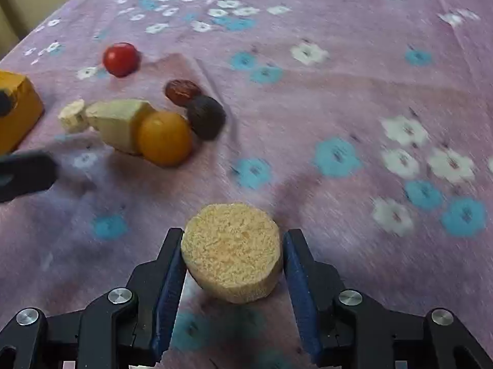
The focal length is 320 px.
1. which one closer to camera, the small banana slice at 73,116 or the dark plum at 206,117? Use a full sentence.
Checking the small banana slice at 73,116 against the dark plum at 206,117, the one with less depth is the dark plum.
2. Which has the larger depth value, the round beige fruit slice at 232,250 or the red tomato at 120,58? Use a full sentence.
From the camera's viewpoint, the farther of the round beige fruit slice at 232,250 and the red tomato at 120,58 is the red tomato.
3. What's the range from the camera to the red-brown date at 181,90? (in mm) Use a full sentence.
The z-distance from the camera to the red-brown date at 181,90 is 209 mm.
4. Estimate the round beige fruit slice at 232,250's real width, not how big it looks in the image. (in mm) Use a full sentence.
The round beige fruit slice at 232,250 is approximately 35 mm in width.
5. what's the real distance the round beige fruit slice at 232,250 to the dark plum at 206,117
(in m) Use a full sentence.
The dark plum at 206,117 lies at a distance from the round beige fruit slice at 232,250 of about 0.097 m.
